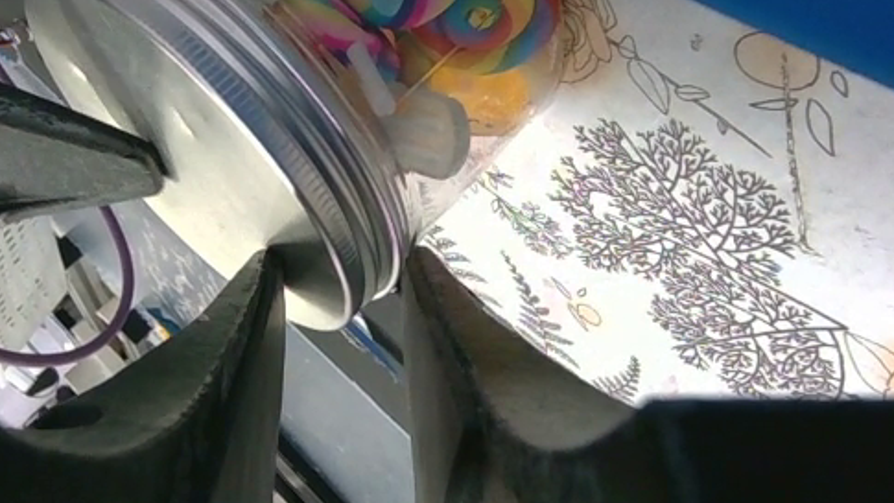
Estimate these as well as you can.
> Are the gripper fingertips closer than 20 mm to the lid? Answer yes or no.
no
